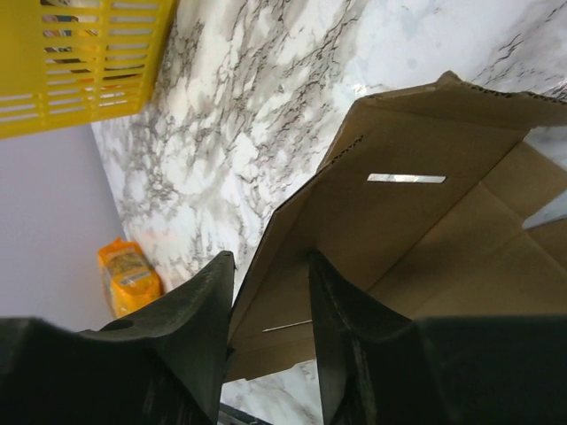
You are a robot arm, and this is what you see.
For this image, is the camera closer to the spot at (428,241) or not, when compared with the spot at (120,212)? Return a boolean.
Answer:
true
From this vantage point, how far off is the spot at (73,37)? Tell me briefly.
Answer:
Roughly 0.296m from the viewpoint.
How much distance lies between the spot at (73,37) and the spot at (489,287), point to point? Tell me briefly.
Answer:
About 0.359m.
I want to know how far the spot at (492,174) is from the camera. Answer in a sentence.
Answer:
That's 0.140m.
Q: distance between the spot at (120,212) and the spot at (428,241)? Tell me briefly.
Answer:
About 0.681m, straight-line.
